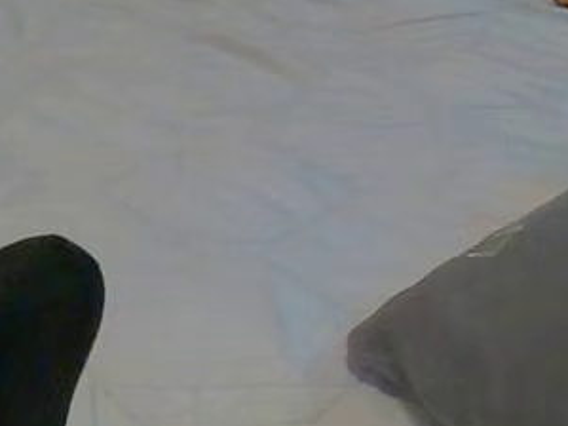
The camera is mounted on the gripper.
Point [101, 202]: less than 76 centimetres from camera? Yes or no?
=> yes
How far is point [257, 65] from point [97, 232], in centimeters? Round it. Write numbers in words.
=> twenty-two centimetres
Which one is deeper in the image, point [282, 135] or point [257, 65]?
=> point [257, 65]
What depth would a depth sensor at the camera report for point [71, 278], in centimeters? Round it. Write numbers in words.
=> nine centimetres
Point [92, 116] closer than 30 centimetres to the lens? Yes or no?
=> no
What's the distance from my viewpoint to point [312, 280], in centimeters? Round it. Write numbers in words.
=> thirty-eight centimetres
